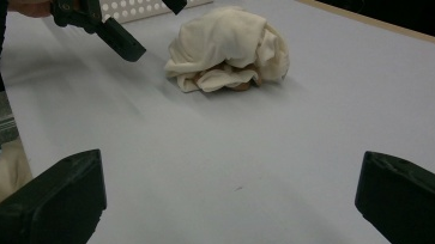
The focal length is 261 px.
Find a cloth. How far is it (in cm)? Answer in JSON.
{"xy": [227, 49], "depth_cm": 24.4}
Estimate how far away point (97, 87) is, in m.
0.292
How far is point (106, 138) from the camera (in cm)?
23.5
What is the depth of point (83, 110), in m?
0.263
